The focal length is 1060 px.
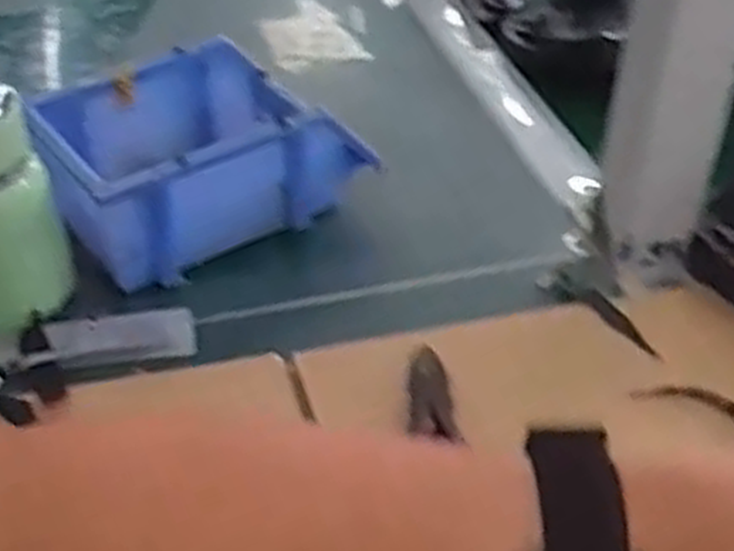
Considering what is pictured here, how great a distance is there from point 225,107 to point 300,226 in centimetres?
10.4

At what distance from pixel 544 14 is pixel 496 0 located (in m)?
0.051

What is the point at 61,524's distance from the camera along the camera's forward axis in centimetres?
24.8

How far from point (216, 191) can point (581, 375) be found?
0.213m

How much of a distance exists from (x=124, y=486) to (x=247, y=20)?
2.463 feet

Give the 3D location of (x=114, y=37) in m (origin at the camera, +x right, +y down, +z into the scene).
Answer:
(-0.206, -0.194, 0.847)

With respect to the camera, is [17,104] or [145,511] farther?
[17,104]

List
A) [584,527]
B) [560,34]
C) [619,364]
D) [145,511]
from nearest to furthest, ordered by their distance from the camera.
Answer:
[145,511], [584,527], [619,364], [560,34]

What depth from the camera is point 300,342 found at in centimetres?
53.2

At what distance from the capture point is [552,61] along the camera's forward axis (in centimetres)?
74.3

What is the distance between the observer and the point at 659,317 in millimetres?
549

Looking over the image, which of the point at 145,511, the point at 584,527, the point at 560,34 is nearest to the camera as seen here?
the point at 145,511

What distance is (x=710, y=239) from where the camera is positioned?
57.7cm

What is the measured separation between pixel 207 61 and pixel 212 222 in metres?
0.119

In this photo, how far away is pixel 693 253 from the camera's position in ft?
1.922

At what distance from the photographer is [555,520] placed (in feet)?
0.941

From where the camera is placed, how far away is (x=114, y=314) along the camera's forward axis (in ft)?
1.809

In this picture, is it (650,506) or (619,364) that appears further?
(619,364)

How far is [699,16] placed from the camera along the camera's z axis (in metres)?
0.495

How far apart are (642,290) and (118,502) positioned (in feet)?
1.239

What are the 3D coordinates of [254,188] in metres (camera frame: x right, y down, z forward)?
(-0.062, -0.048, 0.582)

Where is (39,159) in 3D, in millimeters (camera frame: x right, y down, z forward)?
(-171, -61, 540)

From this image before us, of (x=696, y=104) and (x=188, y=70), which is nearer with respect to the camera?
(x=696, y=104)
